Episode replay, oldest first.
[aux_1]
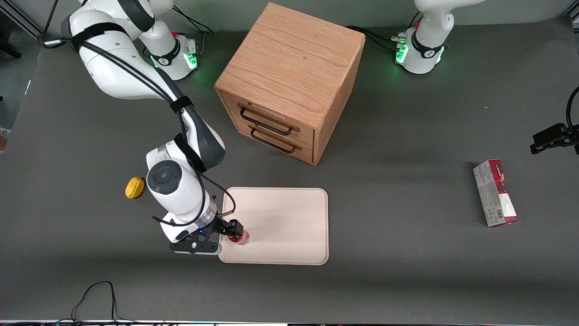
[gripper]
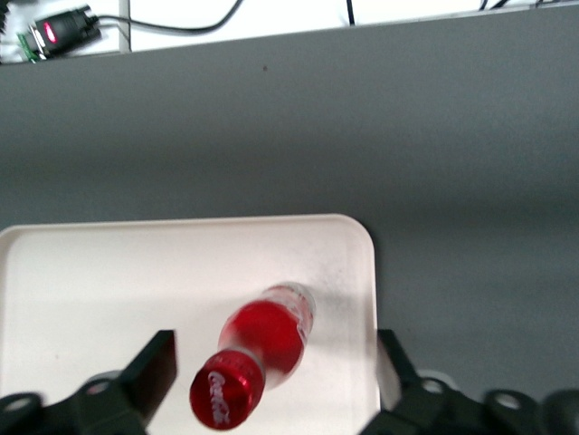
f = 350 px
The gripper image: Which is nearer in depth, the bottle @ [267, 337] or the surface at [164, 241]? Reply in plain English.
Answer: The bottle @ [267, 337] is nearer.
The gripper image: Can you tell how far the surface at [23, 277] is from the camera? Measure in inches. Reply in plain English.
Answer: It's roughly 13.6 inches from the lens.
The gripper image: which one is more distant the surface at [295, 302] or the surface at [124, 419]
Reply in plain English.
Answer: The surface at [295, 302] is the more distant one.
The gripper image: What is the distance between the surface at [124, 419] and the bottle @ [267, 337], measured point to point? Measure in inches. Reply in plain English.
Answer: 4.7 inches
